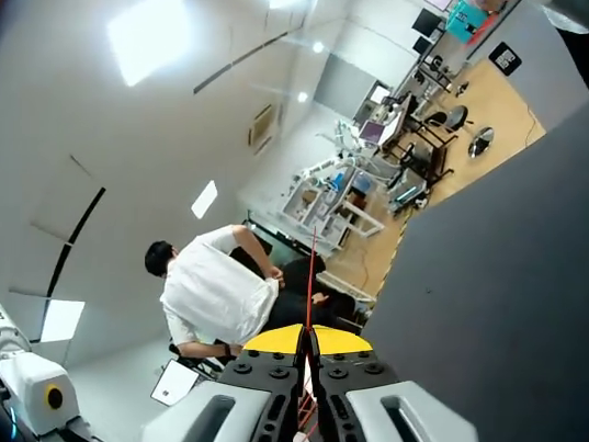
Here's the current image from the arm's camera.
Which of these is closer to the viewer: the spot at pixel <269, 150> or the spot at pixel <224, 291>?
spot at pixel <224, 291>
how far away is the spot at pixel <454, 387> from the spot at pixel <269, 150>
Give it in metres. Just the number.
5.31
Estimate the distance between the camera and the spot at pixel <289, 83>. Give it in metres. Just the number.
3.79
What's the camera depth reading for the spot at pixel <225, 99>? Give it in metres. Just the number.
2.49
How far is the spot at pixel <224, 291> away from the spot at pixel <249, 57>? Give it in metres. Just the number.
2.64
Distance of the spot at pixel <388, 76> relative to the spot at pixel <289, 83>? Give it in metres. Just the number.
2.20
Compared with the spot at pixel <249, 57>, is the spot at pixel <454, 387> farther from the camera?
no
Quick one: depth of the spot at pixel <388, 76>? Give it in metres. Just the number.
3.98
